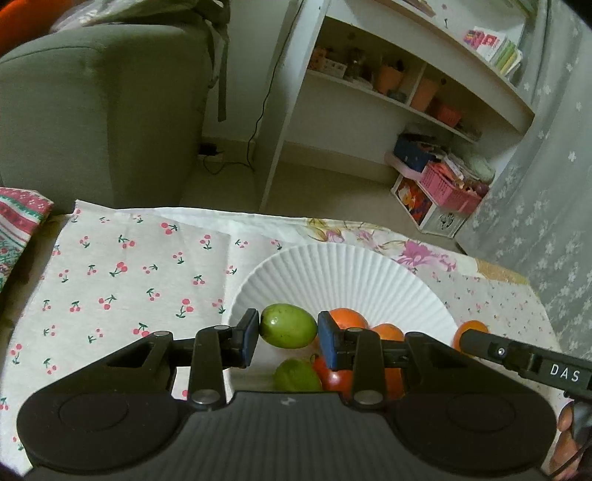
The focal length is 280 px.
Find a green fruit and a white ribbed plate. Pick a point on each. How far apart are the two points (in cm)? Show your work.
Green fruit: at (286, 326), depth ≈ 14.8 cm
White ribbed plate: at (325, 276), depth ≈ 24.4 cm
Difference across the image ≈ 3.9 cm
Depth difference = 24.4 − 14.8 = 9.6 cm
Total distance = √(difference across the image² + depth difference²) = √(3.9² + 9.6²) = 10.4 cm
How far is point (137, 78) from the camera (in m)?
0.209
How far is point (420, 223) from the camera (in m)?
1.115
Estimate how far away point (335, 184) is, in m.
1.191
